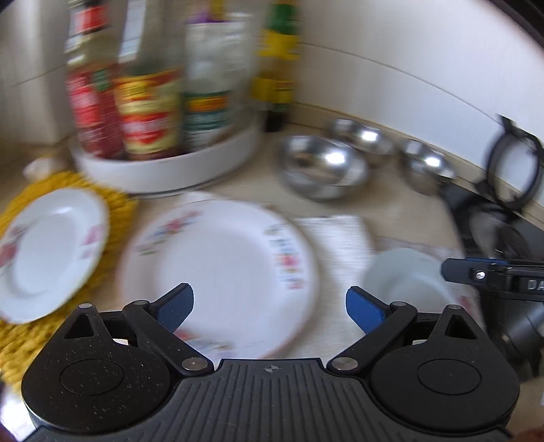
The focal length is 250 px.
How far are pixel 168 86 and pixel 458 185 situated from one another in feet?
1.819

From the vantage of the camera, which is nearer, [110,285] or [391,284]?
[110,285]

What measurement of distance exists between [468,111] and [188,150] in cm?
52.4

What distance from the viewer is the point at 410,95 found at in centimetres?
37.5

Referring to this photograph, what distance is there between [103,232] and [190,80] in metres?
0.177

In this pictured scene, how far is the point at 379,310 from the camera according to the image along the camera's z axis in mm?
97

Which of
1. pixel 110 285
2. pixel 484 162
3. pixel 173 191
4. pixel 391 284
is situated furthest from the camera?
pixel 484 162

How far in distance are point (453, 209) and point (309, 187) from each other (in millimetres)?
290

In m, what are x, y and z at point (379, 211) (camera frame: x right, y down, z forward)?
(0.148, -0.026, 0.339)

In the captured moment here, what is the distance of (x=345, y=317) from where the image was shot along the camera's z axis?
22.3cm

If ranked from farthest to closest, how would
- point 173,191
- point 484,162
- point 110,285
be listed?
point 484,162 > point 173,191 > point 110,285

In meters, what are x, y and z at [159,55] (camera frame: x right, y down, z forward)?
(-0.109, -0.162, 0.173)

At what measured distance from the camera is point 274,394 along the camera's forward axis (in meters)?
0.048

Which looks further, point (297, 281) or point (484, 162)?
point (484, 162)

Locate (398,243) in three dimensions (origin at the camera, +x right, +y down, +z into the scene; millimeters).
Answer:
(160, 20, 303)

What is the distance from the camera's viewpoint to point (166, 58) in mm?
178

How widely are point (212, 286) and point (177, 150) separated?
157mm

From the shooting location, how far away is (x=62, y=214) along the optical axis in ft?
0.717

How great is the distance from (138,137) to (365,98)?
389mm

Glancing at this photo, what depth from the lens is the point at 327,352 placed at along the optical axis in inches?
7.80

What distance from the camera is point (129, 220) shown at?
24.7cm

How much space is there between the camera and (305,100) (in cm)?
42.8

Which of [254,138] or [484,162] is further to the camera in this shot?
[484,162]
